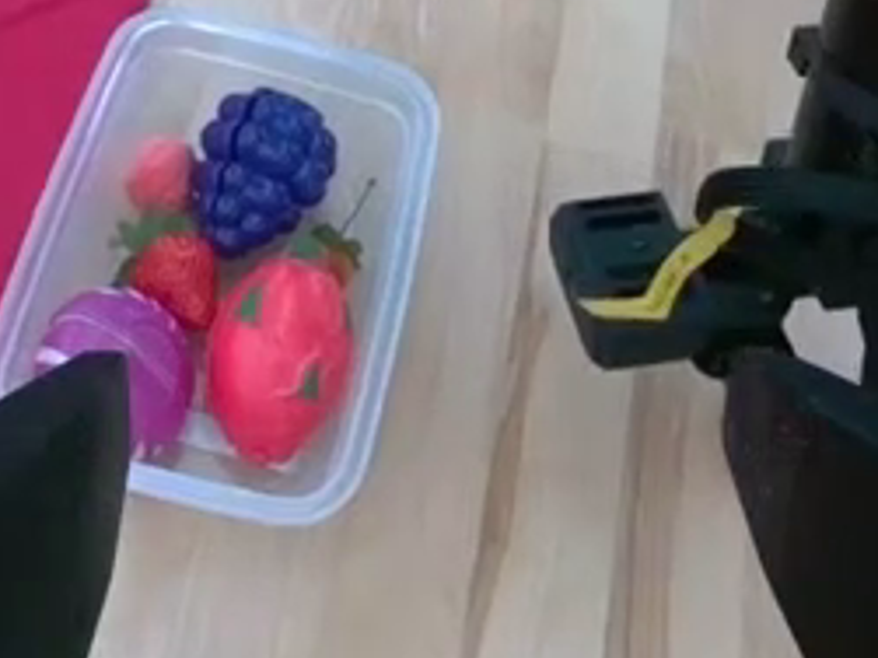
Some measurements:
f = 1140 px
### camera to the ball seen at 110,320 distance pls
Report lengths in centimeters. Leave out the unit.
35.8

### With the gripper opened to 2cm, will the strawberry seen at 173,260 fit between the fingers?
No

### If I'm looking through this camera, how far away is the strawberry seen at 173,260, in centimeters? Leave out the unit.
38.8

